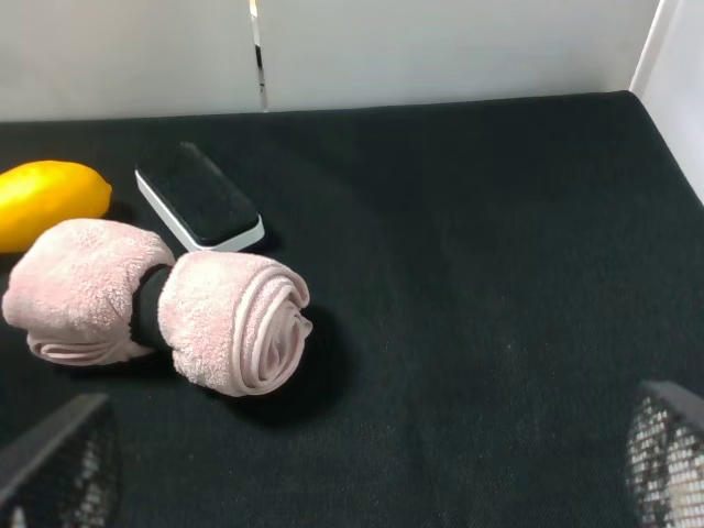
> What's the depth of the spot at (310, 89) in this frame? A rough figure will do. Reply in plain English.
The camera's distance to the spot at (310, 89) comes out to 0.65 meters.
> What is the Euclidean distance between the spot at (261, 131) and the spot at (447, 43)? A rough figure will do. Reply in plain English.
In the real scene, the spot at (261, 131) and the spot at (447, 43) are separated by 0.19 meters, point to point.
> If you measured from the camera, how much farther would the spot at (625, 300) be than the spot at (429, 486)? A rough figure will do. Reply in plain English.
Depth-wise, the spot at (625, 300) exceeds the spot at (429, 486) by 0.09 meters.
> Distance from camera to the spot at (672, 338): does it exceed 0.3 meters? (Y/N)
Y
> Between the spot at (261, 131) and the spot at (250, 317), what's closest to the camera? Reply in plain English.
From the camera's viewpoint, the closer of the spot at (261, 131) and the spot at (250, 317) is the spot at (250, 317).
> Checking: how far is the spot at (447, 43) from my camera right now? A rough figure will do. Reply in plain English.
The distance from the camera to the spot at (447, 43) is 0.63 meters.
> Give the 3D distance separating the spot at (429, 486) and the spot at (250, 317). A rough figure will do. Reply in plain English.
Taking depth into account, the spot at (429, 486) and the spot at (250, 317) are 0.14 meters apart.
